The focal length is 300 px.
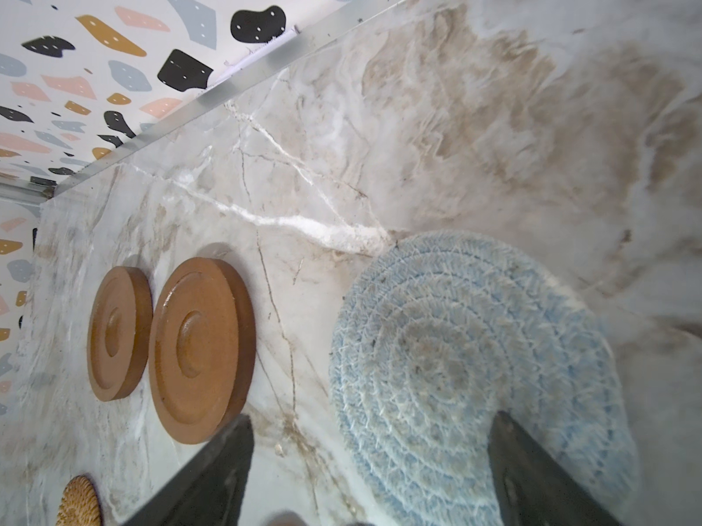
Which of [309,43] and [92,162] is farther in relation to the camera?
[92,162]

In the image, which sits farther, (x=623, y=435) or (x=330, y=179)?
(x=330, y=179)

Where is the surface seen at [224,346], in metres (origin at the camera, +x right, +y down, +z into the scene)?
(-0.072, 0.045, 0.177)

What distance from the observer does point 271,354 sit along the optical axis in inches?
6.60

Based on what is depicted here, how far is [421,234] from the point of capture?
122 mm

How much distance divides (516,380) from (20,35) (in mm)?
411

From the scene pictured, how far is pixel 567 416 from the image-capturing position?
8.6 centimetres

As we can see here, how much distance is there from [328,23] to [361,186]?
0.419 feet

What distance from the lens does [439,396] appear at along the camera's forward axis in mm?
105

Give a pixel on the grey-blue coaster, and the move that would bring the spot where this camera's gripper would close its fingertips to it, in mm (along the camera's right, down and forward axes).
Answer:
(456, 364), offset (31, -16, 8)

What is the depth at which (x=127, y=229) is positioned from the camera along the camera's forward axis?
0.313 m

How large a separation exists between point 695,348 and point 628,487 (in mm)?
40

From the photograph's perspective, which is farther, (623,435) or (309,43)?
(309,43)

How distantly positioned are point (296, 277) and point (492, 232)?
0.101 meters

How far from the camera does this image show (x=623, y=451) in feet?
0.258

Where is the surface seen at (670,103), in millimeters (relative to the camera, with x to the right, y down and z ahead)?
(95, -44, 81)

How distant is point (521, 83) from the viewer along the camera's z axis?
106 millimetres

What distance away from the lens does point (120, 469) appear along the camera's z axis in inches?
10.18
